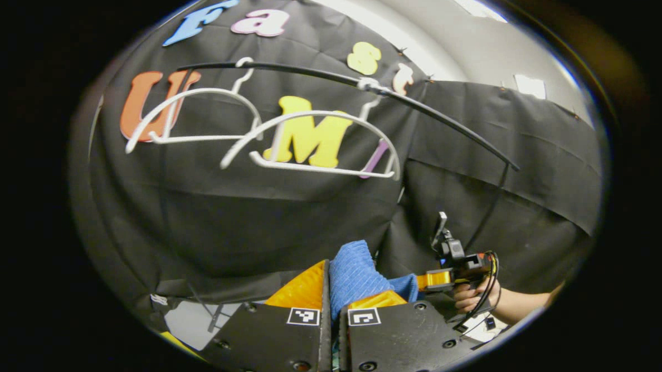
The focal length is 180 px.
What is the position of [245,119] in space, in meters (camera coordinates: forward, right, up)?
(0.514, -0.290, 0.253)

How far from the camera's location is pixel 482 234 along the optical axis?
2.077ft

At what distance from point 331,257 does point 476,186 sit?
94.1 cm

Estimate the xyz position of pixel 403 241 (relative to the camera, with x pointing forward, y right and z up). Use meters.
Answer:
(1.062, 0.479, -0.419)

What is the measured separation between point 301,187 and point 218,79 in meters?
0.585

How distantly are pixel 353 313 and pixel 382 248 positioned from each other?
1207mm

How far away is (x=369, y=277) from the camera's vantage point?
98 mm

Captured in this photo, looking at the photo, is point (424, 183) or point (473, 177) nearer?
point (473, 177)

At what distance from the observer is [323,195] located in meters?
0.825

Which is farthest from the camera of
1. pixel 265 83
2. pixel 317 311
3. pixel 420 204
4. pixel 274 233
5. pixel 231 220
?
pixel 420 204

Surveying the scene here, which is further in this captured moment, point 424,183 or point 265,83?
point 424,183

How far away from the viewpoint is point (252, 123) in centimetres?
53.3

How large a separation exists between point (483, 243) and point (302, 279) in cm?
97.2

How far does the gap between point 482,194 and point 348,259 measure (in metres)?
0.919

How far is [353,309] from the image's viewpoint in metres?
0.070

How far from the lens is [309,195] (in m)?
0.789

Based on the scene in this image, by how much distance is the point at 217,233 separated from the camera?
61.9 centimetres

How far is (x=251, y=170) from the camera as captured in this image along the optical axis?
0.604 metres

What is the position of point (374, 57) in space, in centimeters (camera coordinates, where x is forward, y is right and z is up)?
(63.0, 20.2, 71.1)

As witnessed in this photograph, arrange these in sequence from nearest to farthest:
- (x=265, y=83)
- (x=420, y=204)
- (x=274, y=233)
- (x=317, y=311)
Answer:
(x=317, y=311)
(x=265, y=83)
(x=274, y=233)
(x=420, y=204)

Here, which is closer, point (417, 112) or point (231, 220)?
point (231, 220)

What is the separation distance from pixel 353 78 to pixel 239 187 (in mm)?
564

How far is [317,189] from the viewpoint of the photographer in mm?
799
